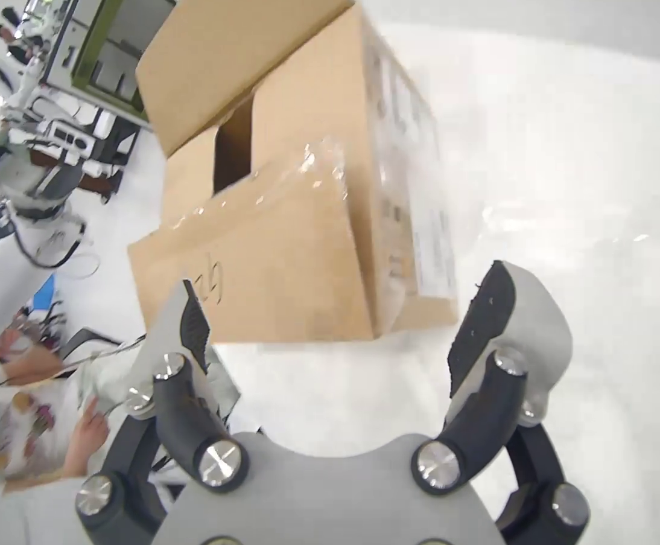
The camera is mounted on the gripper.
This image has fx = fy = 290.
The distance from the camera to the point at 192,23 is 0.287 meters.
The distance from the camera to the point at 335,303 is 0.174 meters.
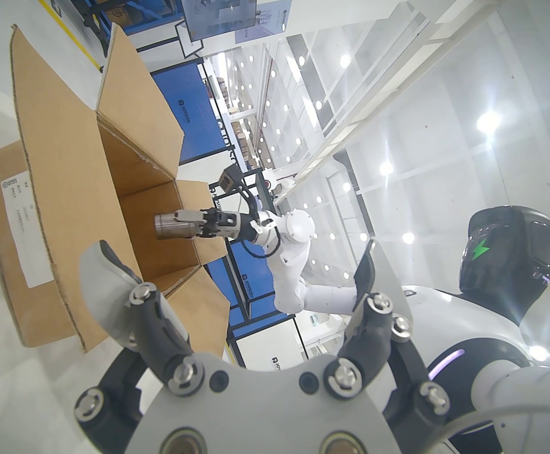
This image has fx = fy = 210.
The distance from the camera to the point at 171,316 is 0.077 meters.
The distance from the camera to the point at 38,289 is 0.211 meters.
